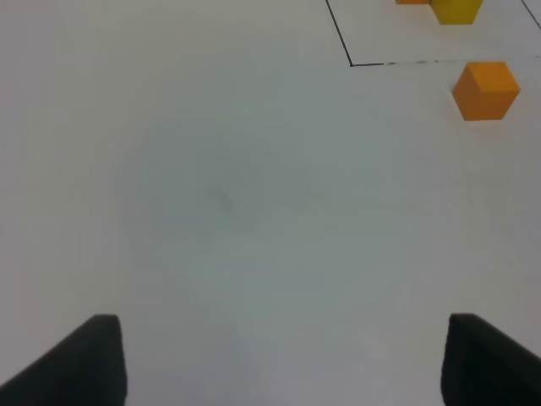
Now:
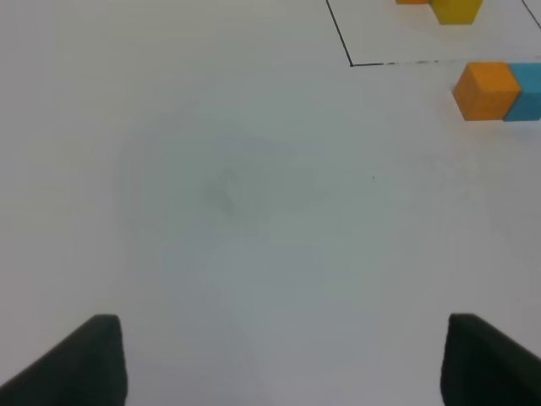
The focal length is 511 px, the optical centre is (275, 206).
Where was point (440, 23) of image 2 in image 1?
[440, 23]
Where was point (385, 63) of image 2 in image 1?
[385, 63]
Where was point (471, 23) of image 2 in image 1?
[471, 23]
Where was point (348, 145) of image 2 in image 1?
[348, 145]
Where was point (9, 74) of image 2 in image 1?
[10, 75]
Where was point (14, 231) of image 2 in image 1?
[15, 232]
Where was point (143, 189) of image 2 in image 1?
[143, 189]
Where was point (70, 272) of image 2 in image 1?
[70, 273]
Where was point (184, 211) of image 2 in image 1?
[184, 212]
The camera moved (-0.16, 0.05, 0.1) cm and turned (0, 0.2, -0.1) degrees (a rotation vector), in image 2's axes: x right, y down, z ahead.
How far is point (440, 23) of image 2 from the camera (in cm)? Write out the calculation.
Match in image 1: (440, 23)
Lens distortion: small
Without the rotation = (440, 23) rotated by (0, -0.2, 0.1) degrees = (438, 23)
Parallax in x = 438 − 440 = -2 px, too small to triangulate
Depth ≈ 58.8 cm
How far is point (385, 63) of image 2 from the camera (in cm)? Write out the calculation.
Match in image 1: (385, 63)
Lens distortion: small
Without the rotation = (385, 63) rotated by (0, -0.2, 0.1) degrees = (383, 63)
Parallax in x = 383 − 385 = -2 px, too small to triangulate
Depth ≈ 53.7 cm
